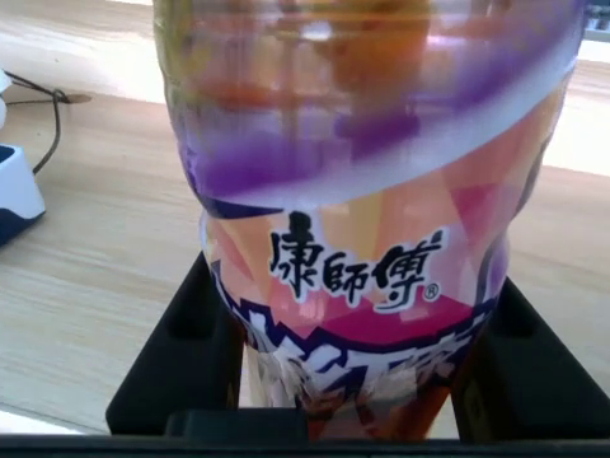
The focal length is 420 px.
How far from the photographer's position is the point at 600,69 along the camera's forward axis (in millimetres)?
506

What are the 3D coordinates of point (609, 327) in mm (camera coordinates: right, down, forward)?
(244, 79, 329)

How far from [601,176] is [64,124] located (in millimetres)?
747

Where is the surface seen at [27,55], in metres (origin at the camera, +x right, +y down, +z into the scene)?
(-0.472, -0.295, 0.704)

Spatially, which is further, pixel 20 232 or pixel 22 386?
pixel 20 232

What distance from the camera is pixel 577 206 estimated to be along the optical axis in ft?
1.604

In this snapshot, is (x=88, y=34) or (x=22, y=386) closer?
(x=22, y=386)

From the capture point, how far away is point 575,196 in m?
0.510

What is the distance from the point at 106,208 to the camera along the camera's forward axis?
1.333 feet

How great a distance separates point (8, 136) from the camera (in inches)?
20.47

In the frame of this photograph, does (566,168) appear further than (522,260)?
Yes

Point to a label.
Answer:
(355, 275)

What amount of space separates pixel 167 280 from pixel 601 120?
22.44 inches

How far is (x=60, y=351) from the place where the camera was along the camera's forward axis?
266 millimetres

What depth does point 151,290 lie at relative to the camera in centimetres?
31.8

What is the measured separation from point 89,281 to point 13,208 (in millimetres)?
98

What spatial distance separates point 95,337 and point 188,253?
4.07 inches

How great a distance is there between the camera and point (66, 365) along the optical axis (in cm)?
25.9
